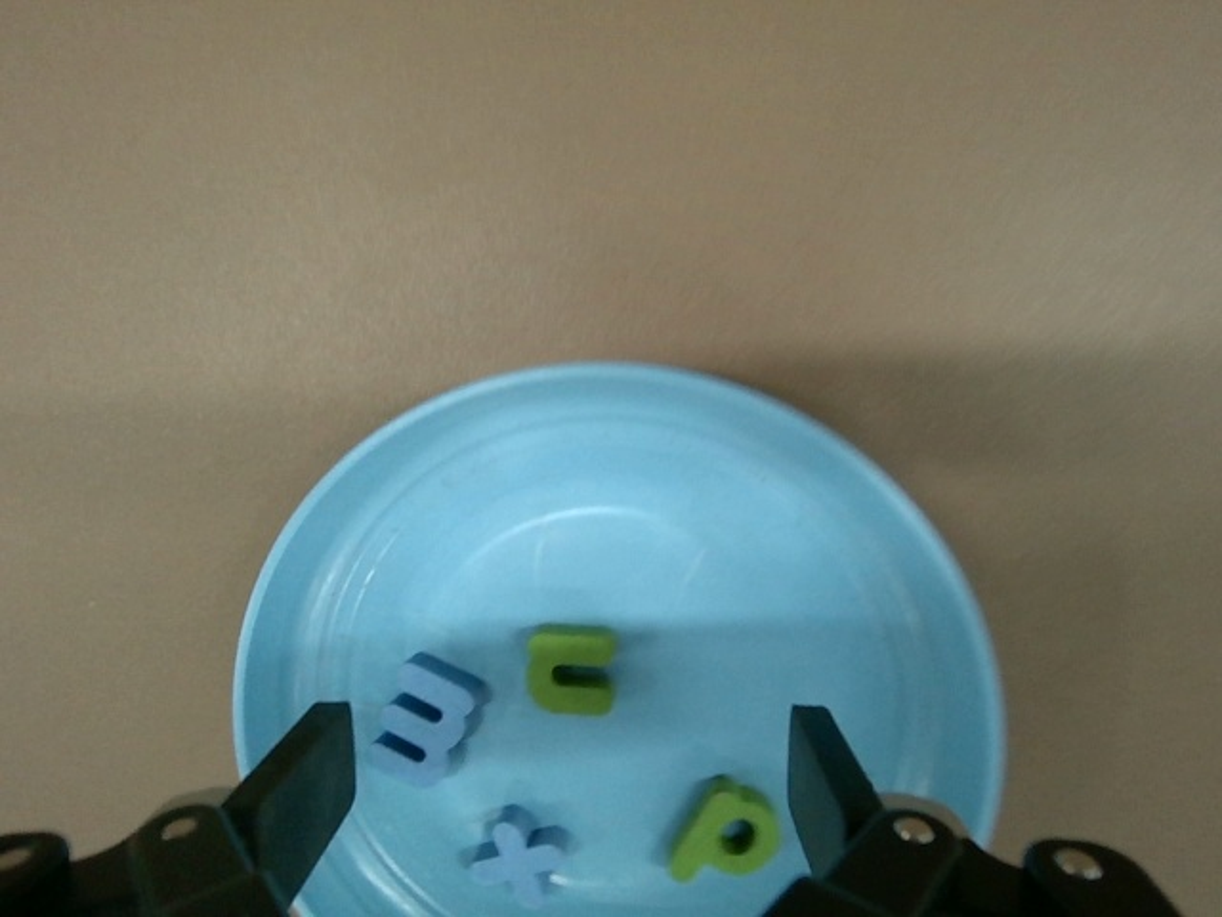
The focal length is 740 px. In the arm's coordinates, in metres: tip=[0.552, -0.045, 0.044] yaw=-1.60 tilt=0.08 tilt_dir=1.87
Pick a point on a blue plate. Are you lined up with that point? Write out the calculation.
Blue plate: at (631, 480)
Where the gripper would land: (590, 677)
Gap right in the image ≈ 0.011 m
Gap up in the image ≈ 0.053 m
Image right, in the arm's axes = (cos(yaw), sin(yaw)) = (cos(-1.60), sin(-1.60)) = (-0.029, -1.000)
Image up, in the arm's axes = (-sin(yaw), cos(yaw)) = (1.000, -0.029)
Move = gap right × image right + gap up × image up = 0.011 × (-0.029, -1.000) + 0.053 × (1.000, -0.029) = (0.053, -0.013) m
Target = tip + move = (0.552, -0.045) + (0.053, -0.013) = (0.605, -0.058) m
Distance to move = √(0.053² + (-0.013)²) = 0.055 m
Lined up (within 0.02 m)? 0.055 ≥ 0.02, so no
